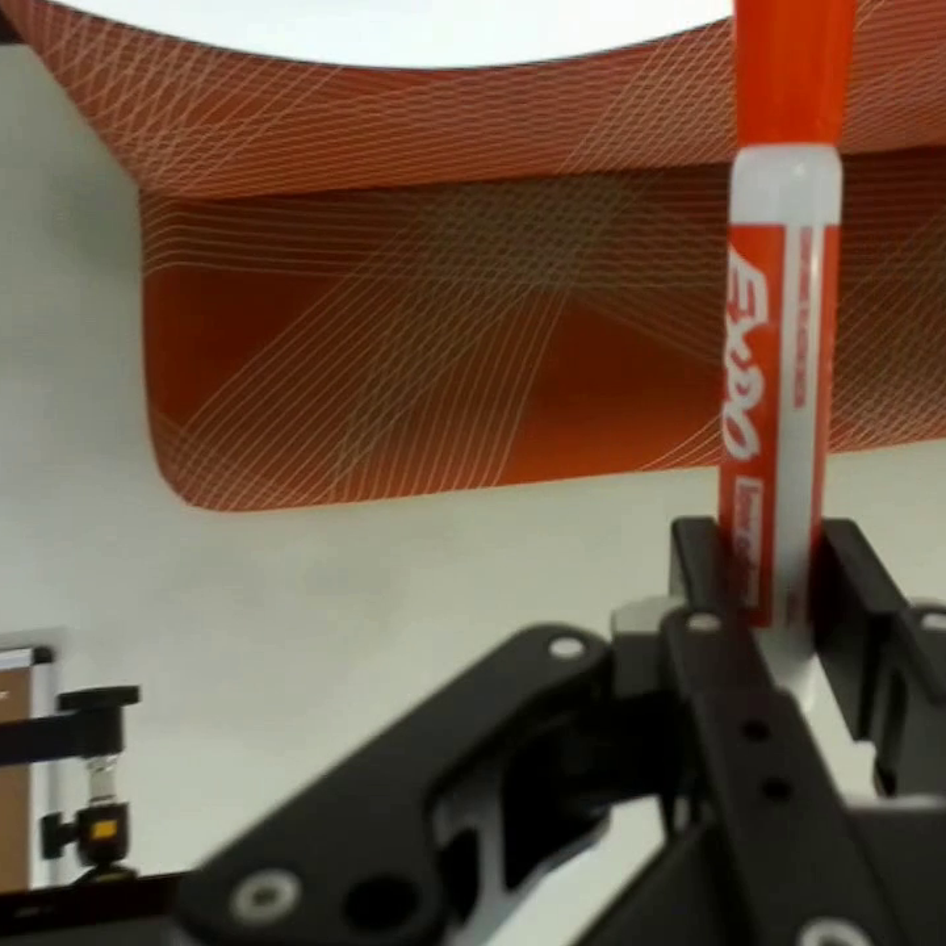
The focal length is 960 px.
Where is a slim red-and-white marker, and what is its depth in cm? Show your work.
Position in the image: (774, 389)
Endpoints: (725, 337), (833, 341)
Size in pixels = sqrt((833 - 725)^2 + (341 - 337)^2) = 108 px
Physical size: about 1.7 cm
Depth = focal length * physical size / size in pixels = 960 * 1.7 / 108 = 15.1 cm
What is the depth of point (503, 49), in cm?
47.8
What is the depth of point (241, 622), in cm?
114.8
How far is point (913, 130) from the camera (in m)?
1.123
